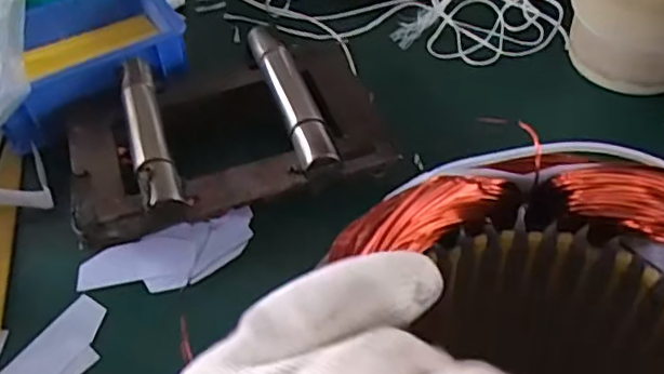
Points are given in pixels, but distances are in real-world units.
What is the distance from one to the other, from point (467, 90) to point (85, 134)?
0.870 feet

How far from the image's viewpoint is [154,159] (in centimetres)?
38.7

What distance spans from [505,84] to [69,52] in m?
0.32

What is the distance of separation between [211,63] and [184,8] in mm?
90

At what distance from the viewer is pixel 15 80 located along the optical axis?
41.8 cm

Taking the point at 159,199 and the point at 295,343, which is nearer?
the point at 295,343

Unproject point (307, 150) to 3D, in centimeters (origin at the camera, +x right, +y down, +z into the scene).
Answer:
(-1.4, -2.1, 38.5)

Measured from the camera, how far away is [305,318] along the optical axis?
14.0 cm

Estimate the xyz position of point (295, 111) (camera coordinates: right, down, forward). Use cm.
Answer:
(-2.2, -4.7, 40.4)

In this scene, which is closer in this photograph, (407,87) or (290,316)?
(290,316)

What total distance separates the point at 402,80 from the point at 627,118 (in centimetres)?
15.9

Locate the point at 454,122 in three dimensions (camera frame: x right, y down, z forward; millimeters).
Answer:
(80, -42, 425)

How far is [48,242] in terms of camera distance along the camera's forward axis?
404 mm

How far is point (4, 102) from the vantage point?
416 mm

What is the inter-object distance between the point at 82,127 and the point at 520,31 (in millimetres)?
334

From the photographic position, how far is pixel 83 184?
1.323 ft

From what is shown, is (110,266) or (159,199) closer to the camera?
(159,199)

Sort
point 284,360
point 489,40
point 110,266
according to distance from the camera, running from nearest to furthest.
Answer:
point 284,360 → point 110,266 → point 489,40

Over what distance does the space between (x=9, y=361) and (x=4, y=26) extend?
20.1 centimetres

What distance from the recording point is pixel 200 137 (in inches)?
17.94

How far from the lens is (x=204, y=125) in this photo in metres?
0.46

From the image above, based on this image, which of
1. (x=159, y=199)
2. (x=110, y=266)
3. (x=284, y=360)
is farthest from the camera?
(x=110, y=266)

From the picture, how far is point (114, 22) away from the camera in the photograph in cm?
51.3
